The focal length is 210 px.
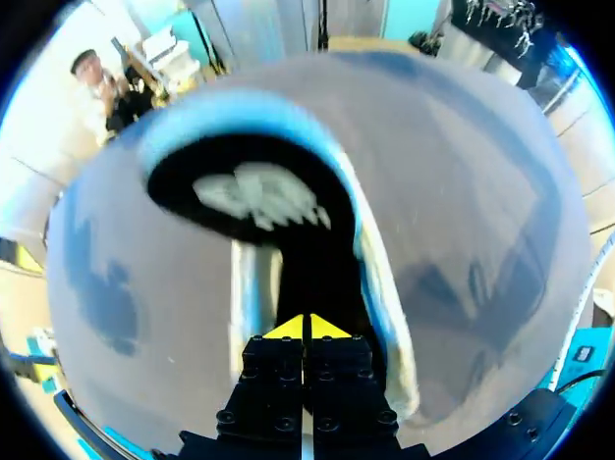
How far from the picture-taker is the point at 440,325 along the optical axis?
154 millimetres

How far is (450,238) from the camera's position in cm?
17.3

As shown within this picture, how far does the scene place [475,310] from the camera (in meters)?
0.152

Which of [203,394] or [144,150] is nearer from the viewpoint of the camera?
[203,394]

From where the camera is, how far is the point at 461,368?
13.7 centimetres

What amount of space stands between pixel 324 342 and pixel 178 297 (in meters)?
0.179

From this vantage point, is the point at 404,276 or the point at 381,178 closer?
the point at 404,276

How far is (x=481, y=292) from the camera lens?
15.5cm

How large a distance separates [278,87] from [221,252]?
22.7 cm

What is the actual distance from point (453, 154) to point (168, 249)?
351 mm

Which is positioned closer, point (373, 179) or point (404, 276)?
point (404, 276)

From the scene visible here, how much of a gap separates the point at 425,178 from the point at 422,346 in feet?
0.554

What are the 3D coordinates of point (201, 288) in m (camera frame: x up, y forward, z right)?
(-0.058, 0.182, -0.105)

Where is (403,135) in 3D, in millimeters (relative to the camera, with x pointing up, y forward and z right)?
(109, 203, 109)

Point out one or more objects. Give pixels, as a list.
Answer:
- insole (255,193)

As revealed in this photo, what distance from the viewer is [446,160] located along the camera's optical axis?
19.2 centimetres

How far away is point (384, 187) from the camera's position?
0.190 metres

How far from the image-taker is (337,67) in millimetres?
240
